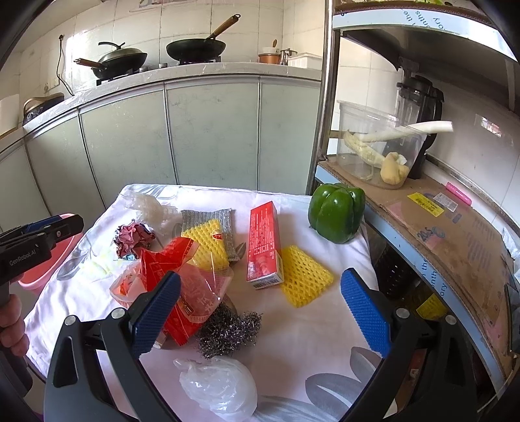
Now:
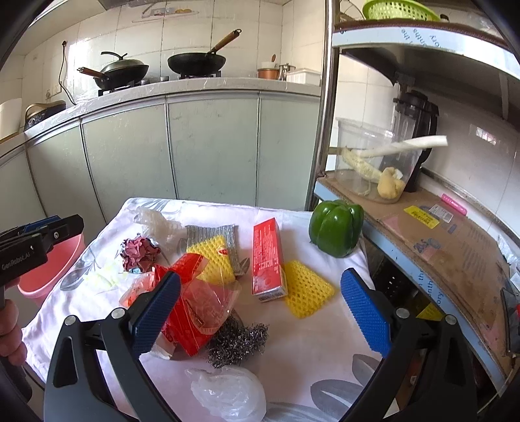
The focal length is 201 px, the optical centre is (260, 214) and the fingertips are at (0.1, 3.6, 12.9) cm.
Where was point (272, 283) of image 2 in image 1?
[267, 269]
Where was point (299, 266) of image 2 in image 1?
[297, 251]
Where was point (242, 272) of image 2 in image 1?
[238, 258]
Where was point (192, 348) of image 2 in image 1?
[181, 337]
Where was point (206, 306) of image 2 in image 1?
[197, 293]
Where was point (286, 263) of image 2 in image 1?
[283, 248]
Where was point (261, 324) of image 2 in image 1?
[254, 313]
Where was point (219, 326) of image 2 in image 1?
[209, 314]
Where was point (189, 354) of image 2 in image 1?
[178, 343]
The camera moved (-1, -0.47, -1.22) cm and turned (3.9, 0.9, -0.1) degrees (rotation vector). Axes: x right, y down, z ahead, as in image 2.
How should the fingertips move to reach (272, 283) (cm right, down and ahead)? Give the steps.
In image 1: (267, 269)
Lens distortion: small
Corrected for the turn = (267, 269) rotated by (-3.9, -0.9, 0.1) degrees = (264, 284)
Parallax in x = 264 - 272 = -8 px, too small to triangulate
Estimated depth ≈ 23.1 cm
Right of the camera ≈ 1.4 cm
Down from the camera ≈ 8.3 cm
From the fingertips = (right, down, depth) - fingertips = (1.4, 8.3, 23.1) - (0.1, 3.6, 12.9) = (1.3, 4.7, 10.2) cm
Between the fingers? no
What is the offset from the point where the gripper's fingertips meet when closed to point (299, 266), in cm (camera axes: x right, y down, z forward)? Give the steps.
In image 1: (297, 251)
Lens distortion: small
Corrected for the turn = (297, 251) rotated by (-3.9, -0.9, 0.1) degrees = (294, 265)
Parallax in x = 294 - 299 = -5 px, too small to triangulate
Estimated depth ≈ 27.0 cm
Right of the camera ≈ 5.5 cm
Down from the camera ≈ 7.2 cm
From the fingertips = (right, down, depth) - fingertips = (5.5, 7.2, 27.0) - (0.1, 3.6, 12.9) = (5.4, 3.6, 14.1) cm
Between the fingers? no
